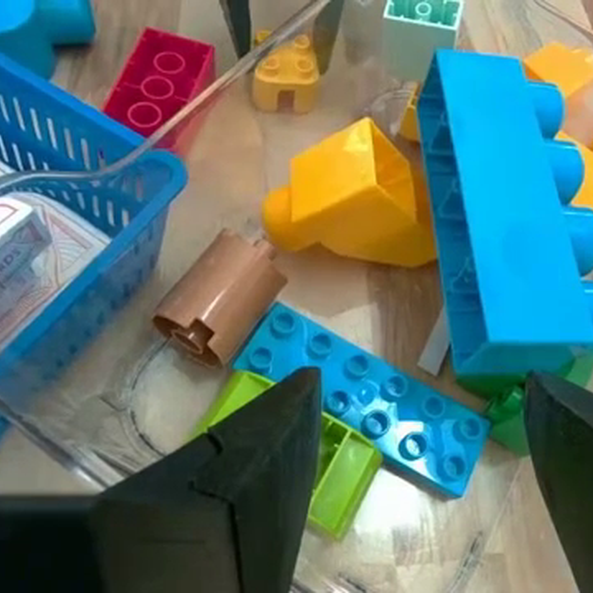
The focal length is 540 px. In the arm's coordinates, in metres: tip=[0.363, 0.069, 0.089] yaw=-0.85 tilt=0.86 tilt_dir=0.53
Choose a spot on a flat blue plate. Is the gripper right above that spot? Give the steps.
Flat blue plate: pixel (366, 392)
Going straight down, the gripper lands at: (354, 463)
Error right in the image ≈ 0.006 m
Error up in the image ≈ 0.028 m
Image right, in the arm's axes = (cos(yaw), sin(yaw)) = (cos(-0.85), sin(-0.85)) = (0.660, -0.751)
Image up, in the arm's axes = (-sin(yaw), cos(yaw)) = (0.751, 0.660)
Move = error right × image right + error up × image up = 0.006 × (0.660, -0.751) + 0.028 × (0.751, 0.660) = (0.025, 0.014) m
New position = tip + move = (0.363, 0.069) + (0.025, 0.014) = (0.388, 0.083) m
Length of the move = √(0.025² + 0.014²) = 0.029 m
Lined up (within 0.02 m)? 0.029 ≥ 0.02, so no
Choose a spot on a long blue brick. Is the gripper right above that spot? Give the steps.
Long blue brick: pixel (506, 216)
Going straight down, the gripper lands at: (354, 463)
Error right in the image ≈ 0.043 m
Error up in the image ≈ 0.078 m
Image right, in the arm's axes = (cos(yaw), sin(yaw)) = (cos(-0.85), sin(-0.85)) = (0.660, -0.751)
Image up, in the arm's axes = (-sin(yaw), cos(yaw)) = (0.751, 0.660)
Move = error right × image right + error up × image up = 0.043 × (0.660, -0.751) + 0.078 × (0.751, 0.660) = (0.087, 0.019) m
New position = tip + move = (0.363, 0.069) + (0.087, 0.019) = (0.450, 0.088) m
Length of the move = √(0.087² + 0.019²) = 0.089 m
Lined up (within 0.02 m)? 0.089 ≥ 0.02, so no
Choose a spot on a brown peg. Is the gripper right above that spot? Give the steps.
Brown peg: pixel (213, 297)
Going straight down, the gripper lands at: (354, 463)
Error right in the image ≈ -0.053 m
Error up in the image ≈ 0.052 m
Image right, in the arm's axes = (cos(yaw), sin(yaw)) = (cos(-0.85), sin(-0.85)) = (0.660, -0.751)
Image up, in the arm's axes = (-sin(yaw), cos(yaw)) = (0.751, 0.660)
Move = error right × image right + error up × image up = -0.053 × (0.660, -0.751) + 0.052 × (0.751, 0.660) = (0.004, 0.074) m
New position = tip + move = (0.363, 0.069) + (0.004, 0.074) = (0.367, 0.143) m
Length of the move = √(0.004² + 0.074²) = 0.074 m
Lined up (within 0.02 m)? 0.074 ≥ 0.02, so no
